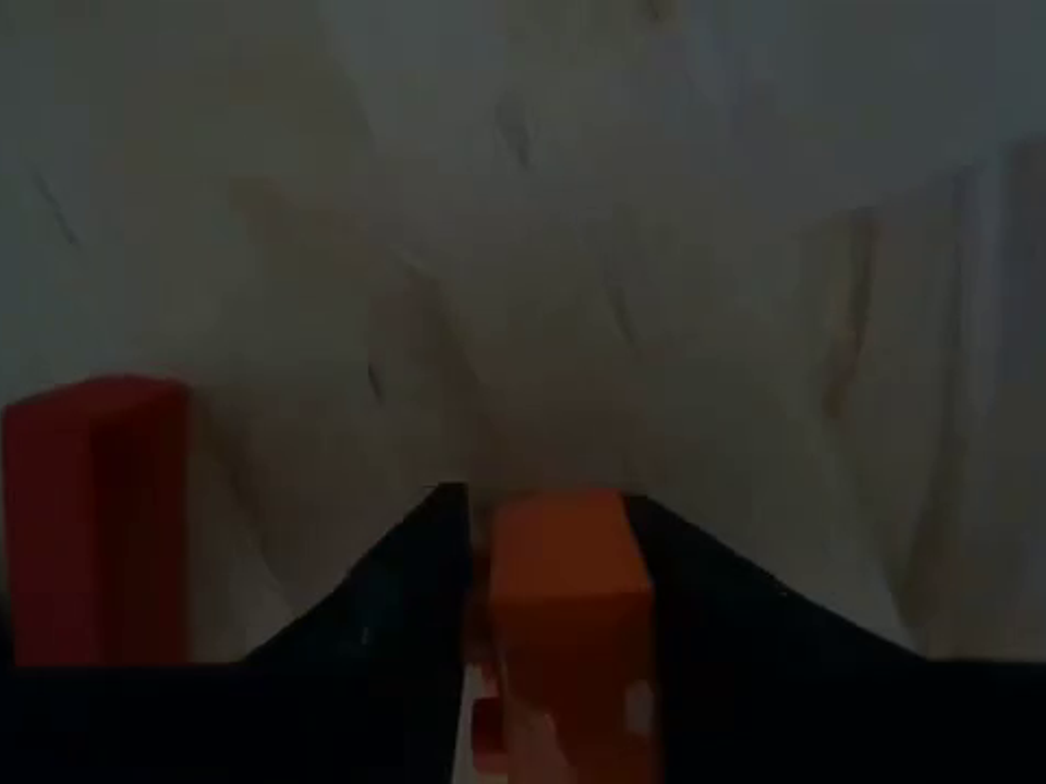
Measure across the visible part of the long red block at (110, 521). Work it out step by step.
Actual size ≈ 2.6 cm
Endpoints: (5, 521), (184, 521)
Size in pixels = 184 - 5 = 179 px
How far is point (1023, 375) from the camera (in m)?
0.095
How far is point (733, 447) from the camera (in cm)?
10.2
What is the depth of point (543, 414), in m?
0.105
